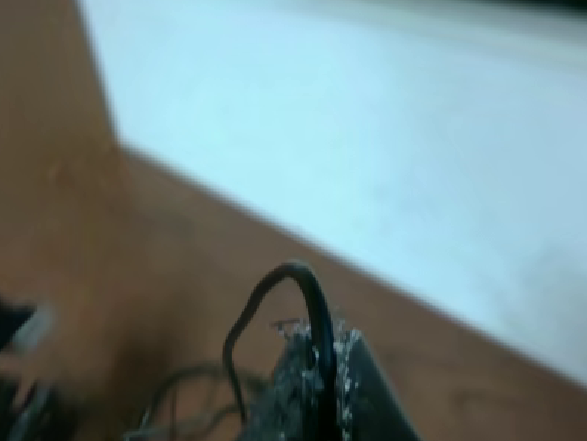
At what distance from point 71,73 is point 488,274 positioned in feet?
2.569

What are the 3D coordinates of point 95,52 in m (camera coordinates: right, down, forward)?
(-0.367, -0.312, 0.893)

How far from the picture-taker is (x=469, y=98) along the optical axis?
1.512 ft

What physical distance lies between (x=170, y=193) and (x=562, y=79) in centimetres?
64.4

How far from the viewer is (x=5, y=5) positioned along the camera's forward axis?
75.7 cm

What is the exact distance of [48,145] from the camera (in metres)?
0.906

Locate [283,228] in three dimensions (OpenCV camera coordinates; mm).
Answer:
(-16, 12, 772)

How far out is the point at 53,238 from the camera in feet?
2.527

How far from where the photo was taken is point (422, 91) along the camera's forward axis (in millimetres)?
492

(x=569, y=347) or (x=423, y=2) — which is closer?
(x=423, y=2)

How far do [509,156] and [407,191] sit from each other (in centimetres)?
13.9

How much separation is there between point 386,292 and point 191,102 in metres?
0.429

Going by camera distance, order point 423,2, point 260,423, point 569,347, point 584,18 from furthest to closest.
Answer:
point 569,347 > point 423,2 > point 584,18 > point 260,423

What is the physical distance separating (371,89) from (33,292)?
0.536m

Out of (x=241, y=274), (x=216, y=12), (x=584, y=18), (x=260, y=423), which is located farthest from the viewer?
(x=241, y=274)

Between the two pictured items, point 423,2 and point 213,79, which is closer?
point 423,2

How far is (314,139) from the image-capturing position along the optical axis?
63.8cm

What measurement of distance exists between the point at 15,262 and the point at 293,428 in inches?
31.03

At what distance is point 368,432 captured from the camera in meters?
0.063

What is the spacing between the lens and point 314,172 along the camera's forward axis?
0.671 meters

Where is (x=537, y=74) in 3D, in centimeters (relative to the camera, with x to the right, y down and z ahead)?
(21.6, -12.9, 40.8)

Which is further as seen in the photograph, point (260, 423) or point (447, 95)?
point (447, 95)

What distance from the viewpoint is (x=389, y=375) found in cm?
56.2
